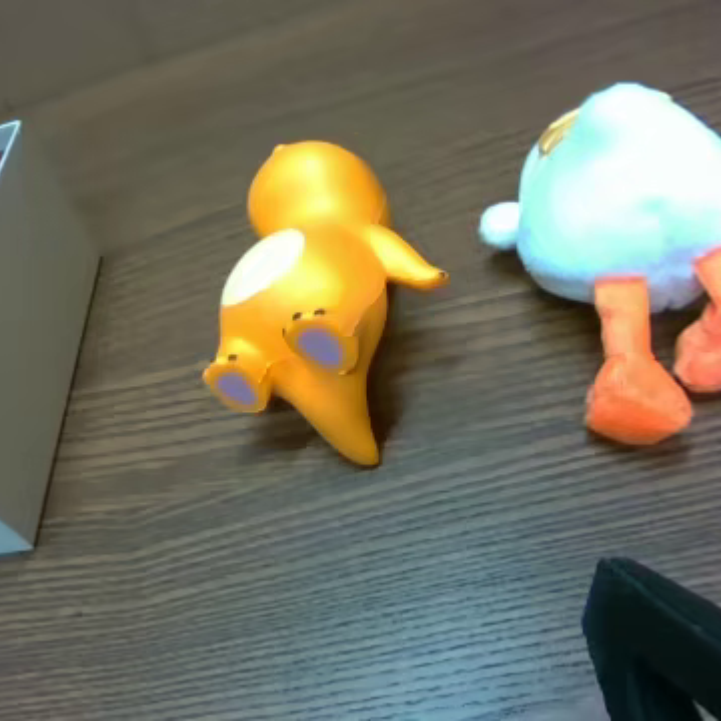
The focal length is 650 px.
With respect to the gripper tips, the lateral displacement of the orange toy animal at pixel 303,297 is 1 centimetre right.
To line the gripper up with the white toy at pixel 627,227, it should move 12 centimetres right and 2 centimetres up.
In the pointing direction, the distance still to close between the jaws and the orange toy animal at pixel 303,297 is 14 centimetres.
